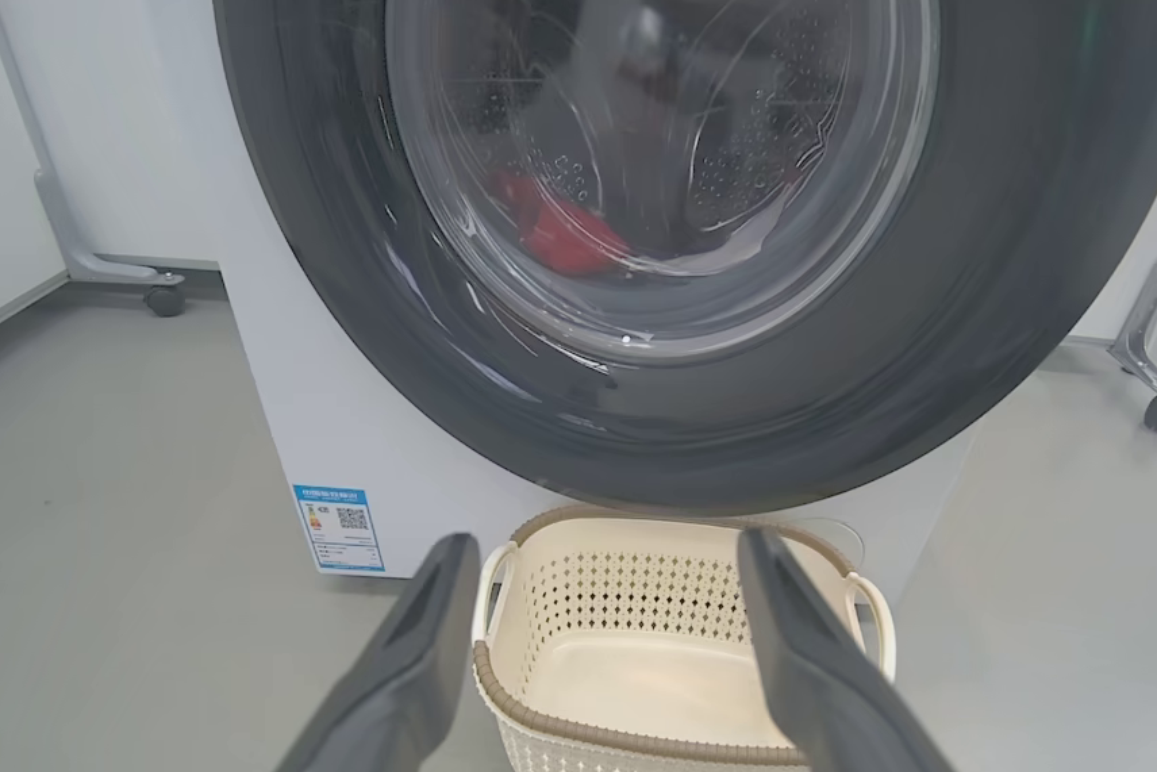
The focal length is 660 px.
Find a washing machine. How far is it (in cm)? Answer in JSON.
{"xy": [671, 219], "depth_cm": 47.5}
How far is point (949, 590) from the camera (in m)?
0.68
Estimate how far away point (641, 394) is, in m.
0.41
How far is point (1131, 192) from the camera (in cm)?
25.9
